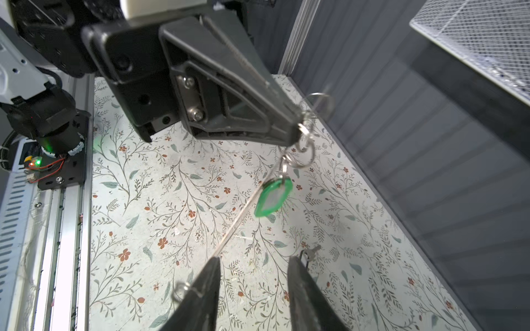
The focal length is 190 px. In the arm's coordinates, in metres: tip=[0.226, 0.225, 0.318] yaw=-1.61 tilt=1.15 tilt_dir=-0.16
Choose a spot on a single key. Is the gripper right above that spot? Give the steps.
Single key: at (311, 251)
Going straight down, the gripper lands at: (208, 303)
Gap right in the picture ≈ 0.217 m
Gap up in the picture ≈ 0.090 m
Picture right, in the arm's axes = (cos(yaw), sin(yaw)) = (cos(-1.61), sin(-1.61)) = (-0.039, -0.999)
Picture up, in the arm's axes = (-sin(yaw), cos(yaw)) = (0.999, -0.039)
Move = gap right * picture right + gap up * picture up = 0.217 * (-0.039, -0.999) + 0.090 * (0.999, -0.039) = (0.081, -0.220) m
Target = tip + move = (0.226, 0.225) + (0.081, -0.220) = (0.307, 0.005) m
Length of the move = sqrt(0.081^2 + (-0.220)^2) = 0.234 m
Lined up (within 0.02 m)? 0.234 >= 0.02, so no
